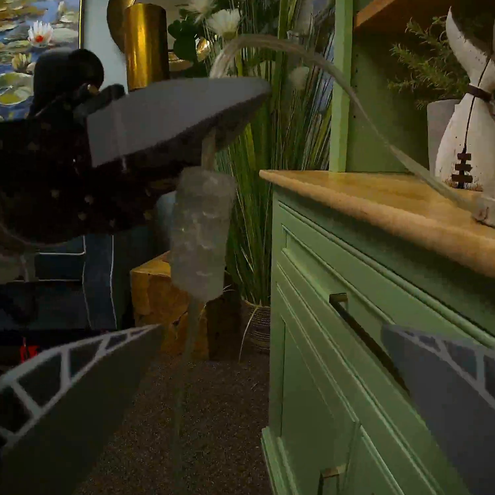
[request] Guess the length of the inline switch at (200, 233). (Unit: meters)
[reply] 0.060 m.
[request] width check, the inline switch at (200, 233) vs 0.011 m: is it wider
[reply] Yep.
